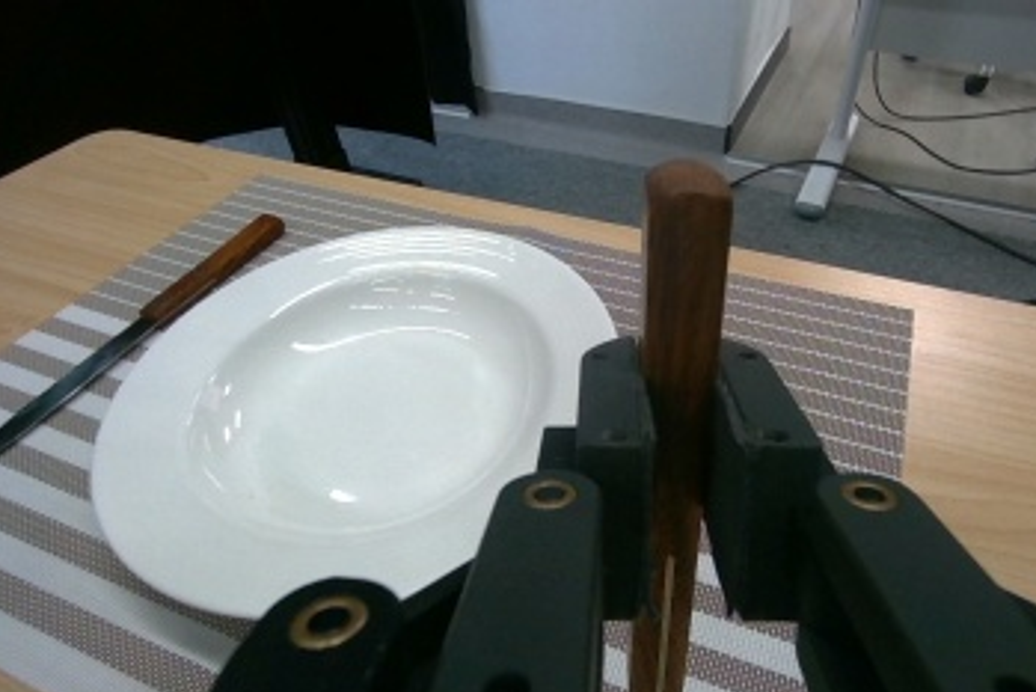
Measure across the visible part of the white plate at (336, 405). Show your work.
Physical size ≈ 20.9 cm
Edge pixels: (191, 605), (478, 233)
Size in pixels = √((478 − 191)² + (605 − 233)²) = 470 px
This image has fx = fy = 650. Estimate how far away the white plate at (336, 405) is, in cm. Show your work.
Distance from the camera = focal length × physical size ÷ size in pixels = 650 × 20.9 ÷ 470 = 28.9 cm
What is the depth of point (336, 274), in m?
0.329
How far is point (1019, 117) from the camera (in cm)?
190.9
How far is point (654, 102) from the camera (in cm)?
174.2
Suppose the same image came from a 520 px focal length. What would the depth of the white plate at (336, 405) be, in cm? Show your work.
Distance from the camera = focal length × physical size ÷ size in pixels = 520 × 20.9 ÷ 470 = 23.1 cm
